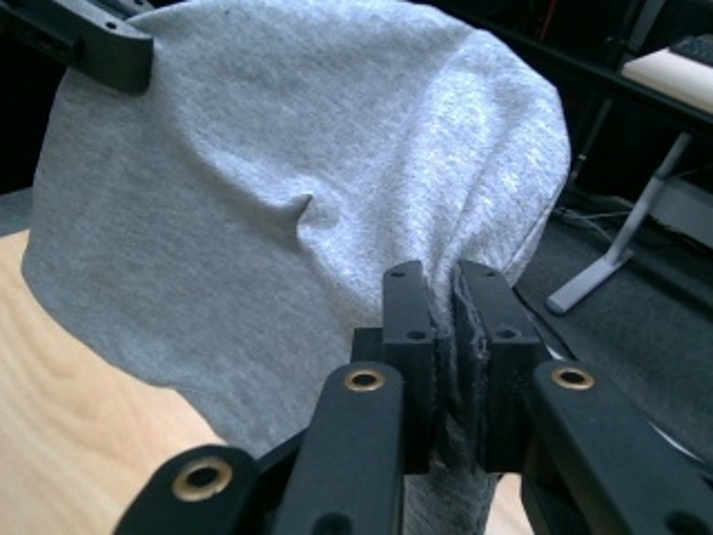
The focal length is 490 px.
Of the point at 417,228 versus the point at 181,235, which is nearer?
the point at 417,228

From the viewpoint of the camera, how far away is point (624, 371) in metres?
1.33

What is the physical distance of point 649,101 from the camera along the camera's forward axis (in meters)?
0.88

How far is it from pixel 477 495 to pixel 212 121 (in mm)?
149

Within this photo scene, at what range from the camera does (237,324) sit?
0.18 meters

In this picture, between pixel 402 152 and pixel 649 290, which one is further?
pixel 649 290

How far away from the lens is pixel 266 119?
0.18 metres

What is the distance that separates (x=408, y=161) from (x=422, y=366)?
0.239 feet

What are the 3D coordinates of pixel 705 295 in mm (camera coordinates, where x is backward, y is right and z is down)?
(-1612, 1238, 99)

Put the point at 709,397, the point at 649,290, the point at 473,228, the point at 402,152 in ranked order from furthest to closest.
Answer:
the point at 649,290 > the point at 709,397 > the point at 402,152 > the point at 473,228

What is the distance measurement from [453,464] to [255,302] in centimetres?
10.8

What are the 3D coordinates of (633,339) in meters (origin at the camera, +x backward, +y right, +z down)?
(-1.420, 0.854, 0.224)

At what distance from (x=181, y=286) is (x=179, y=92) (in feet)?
0.23

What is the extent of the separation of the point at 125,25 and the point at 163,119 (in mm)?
31

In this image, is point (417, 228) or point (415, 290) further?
point (417, 228)

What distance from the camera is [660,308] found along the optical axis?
1537mm

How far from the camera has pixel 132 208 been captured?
0.630 feet

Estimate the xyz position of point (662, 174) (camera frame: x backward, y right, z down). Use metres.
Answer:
(-1.372, 0.918, -0.278)

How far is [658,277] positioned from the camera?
5.425 ft

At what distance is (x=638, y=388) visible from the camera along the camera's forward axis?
4.223 feet

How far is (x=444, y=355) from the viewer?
0.303 ft

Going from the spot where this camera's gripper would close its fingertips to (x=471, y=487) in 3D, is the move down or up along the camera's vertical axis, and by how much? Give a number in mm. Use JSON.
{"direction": "down", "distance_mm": 34}

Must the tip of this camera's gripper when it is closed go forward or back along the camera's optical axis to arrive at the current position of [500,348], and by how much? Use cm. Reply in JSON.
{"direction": "back", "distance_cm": 3.6}

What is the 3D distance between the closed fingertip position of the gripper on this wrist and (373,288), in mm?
16

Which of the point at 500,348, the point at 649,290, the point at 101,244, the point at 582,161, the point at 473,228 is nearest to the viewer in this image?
the point at 500,348

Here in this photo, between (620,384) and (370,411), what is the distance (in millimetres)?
1468

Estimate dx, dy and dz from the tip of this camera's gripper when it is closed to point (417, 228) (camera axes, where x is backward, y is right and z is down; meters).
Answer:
(-0.004, -0.004, -0.016)
